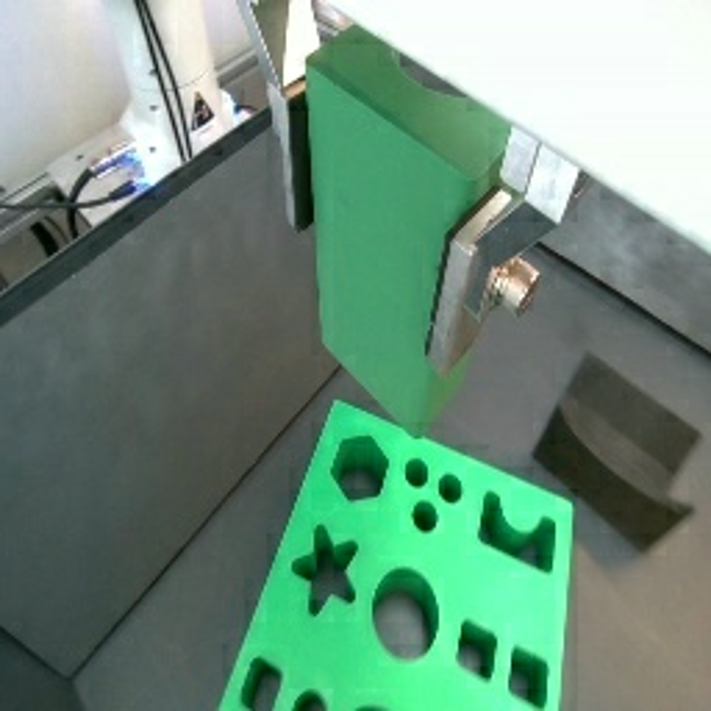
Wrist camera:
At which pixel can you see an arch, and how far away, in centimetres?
(379, 237), 14.9 cm

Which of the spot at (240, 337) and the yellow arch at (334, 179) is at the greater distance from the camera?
I can't spot any yellow arch.

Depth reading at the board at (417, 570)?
35.7 cm or so.

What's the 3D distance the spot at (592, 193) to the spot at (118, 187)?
66.6 cm or so.

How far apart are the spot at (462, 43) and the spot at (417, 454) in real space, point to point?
The distance is about 35.4 cm.

